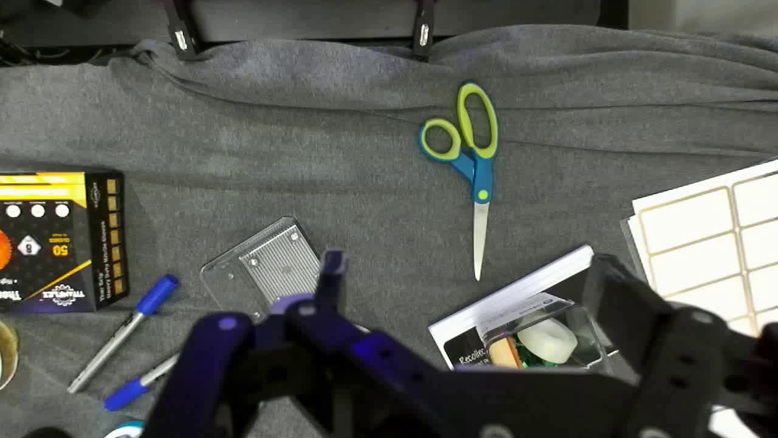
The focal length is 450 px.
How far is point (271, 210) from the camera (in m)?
0.474
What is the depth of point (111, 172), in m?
0.444
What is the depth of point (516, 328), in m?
0.435
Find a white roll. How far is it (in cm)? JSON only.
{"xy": [547, 338], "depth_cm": 42.3}
